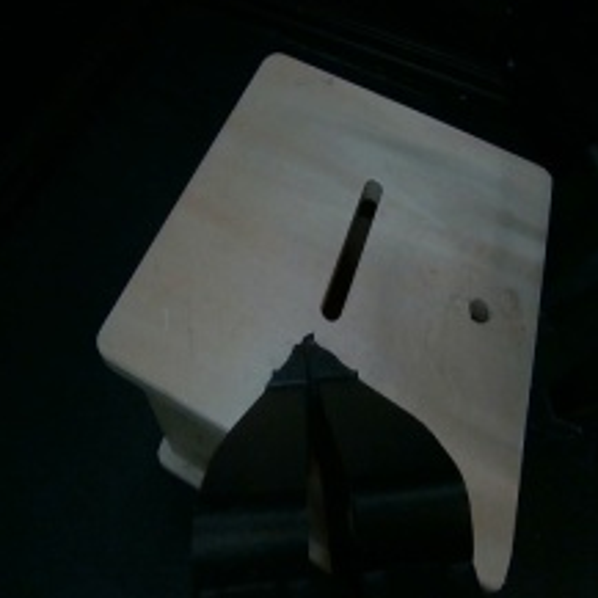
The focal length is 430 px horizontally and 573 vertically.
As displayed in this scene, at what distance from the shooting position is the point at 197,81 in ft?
1.196

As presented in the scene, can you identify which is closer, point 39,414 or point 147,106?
point 39,414

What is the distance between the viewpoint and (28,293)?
277mm

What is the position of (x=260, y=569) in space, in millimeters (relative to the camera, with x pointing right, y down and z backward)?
(-6, 33, -69)

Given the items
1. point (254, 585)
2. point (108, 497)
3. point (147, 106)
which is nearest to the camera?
point (254, 585)

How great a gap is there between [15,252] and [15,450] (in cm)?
10.4

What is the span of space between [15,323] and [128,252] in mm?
76

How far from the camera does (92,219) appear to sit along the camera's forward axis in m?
0.303

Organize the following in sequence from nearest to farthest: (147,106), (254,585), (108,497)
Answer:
(254,585), (108,497), (147,106)

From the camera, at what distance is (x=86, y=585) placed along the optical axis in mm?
218

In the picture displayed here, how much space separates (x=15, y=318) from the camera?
27.0 cm

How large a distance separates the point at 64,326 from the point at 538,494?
0.988 ft

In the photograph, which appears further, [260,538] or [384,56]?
[384,56]

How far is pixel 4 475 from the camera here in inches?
9.23

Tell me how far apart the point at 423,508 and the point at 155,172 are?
0.298 m

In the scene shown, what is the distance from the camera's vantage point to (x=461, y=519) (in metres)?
0.071

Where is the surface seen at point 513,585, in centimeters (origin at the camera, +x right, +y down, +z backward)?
(11.9, 11.9, -23.4)

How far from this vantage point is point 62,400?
25.3 cm

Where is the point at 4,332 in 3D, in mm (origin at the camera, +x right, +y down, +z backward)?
(-183, 15, -266)

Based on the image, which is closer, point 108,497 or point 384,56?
point 108,497

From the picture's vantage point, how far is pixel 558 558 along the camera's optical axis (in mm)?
242

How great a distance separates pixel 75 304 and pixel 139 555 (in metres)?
0.126

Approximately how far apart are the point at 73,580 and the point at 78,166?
0.701 ft
